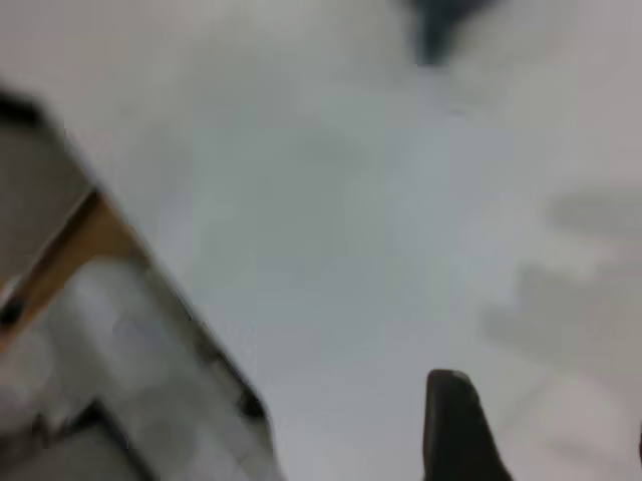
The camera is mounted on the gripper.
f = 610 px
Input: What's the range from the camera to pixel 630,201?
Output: The camera sees pixel 630,201 at a depth of 37.7 cm.
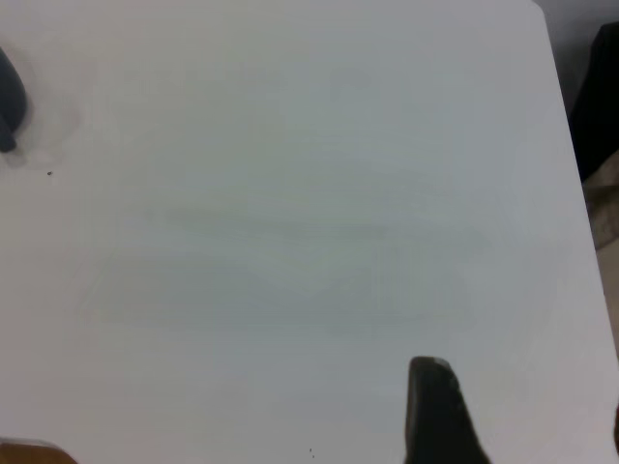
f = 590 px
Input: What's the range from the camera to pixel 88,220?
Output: The camera sees pixel 88,220 at a depth of 53.9 cm.
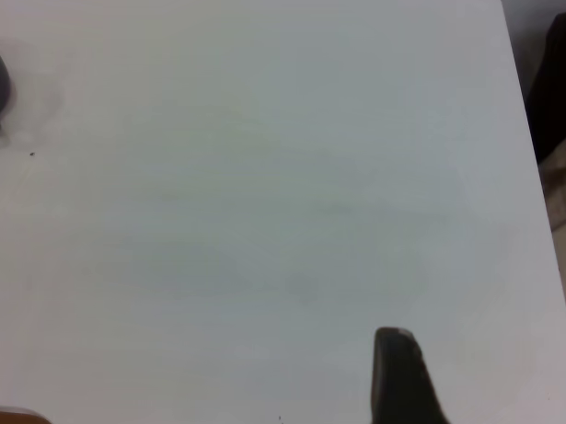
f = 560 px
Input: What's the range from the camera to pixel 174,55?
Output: The camera sees pixel 174,55 at a depth of 64.2 cm.
